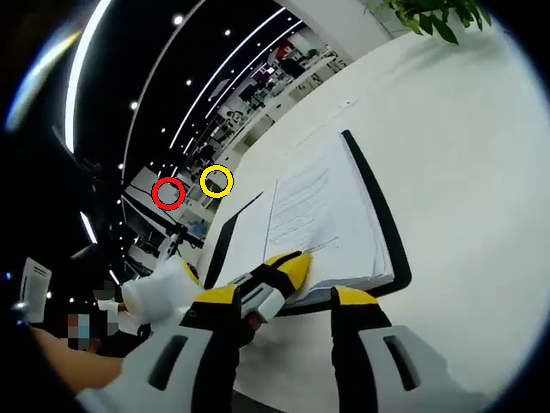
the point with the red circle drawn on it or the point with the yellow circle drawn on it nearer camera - The point with the yellow circle drawn on it.
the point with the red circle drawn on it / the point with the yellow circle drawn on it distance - 2.35 m.
